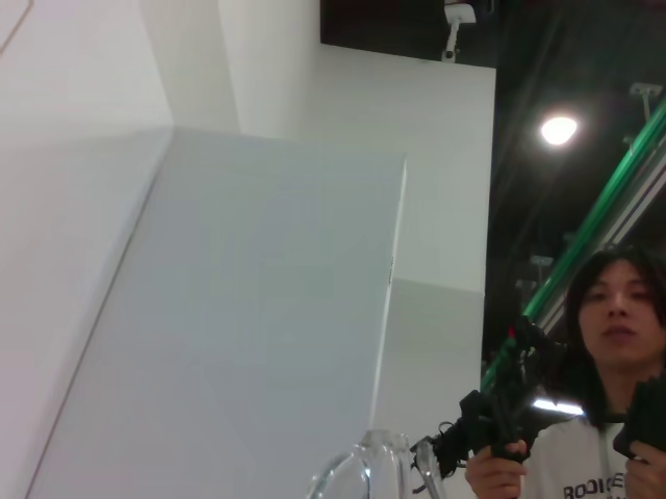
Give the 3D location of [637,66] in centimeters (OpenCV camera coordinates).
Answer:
(169.4, -101.8, 348.8)

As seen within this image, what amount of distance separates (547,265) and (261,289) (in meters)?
4.07

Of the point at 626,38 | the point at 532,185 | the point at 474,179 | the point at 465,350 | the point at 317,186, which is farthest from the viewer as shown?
the point at 532,185

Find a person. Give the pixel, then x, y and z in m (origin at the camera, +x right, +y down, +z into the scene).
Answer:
(614, 417), at (0.453, 0.260, 1.007)

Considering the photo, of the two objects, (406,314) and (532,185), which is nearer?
(406,314)

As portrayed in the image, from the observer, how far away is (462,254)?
227.5cm

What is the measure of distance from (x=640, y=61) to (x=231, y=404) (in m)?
3.45

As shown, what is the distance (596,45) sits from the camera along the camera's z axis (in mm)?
3481

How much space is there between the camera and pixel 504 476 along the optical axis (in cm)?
84.1

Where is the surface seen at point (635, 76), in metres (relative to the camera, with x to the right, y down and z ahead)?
(1.702, -0.972, 3.527)

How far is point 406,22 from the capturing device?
2686 mm

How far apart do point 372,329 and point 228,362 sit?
0.20 metres

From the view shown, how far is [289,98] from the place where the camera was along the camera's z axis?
7.101 feet

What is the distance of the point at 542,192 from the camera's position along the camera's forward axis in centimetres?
424.6

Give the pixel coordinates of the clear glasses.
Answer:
(365, 473)

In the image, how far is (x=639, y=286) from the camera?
1.03m

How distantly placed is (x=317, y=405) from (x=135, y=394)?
0.23 meters

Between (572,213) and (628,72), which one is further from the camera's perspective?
(572,213)

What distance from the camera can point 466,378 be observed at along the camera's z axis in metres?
2.03
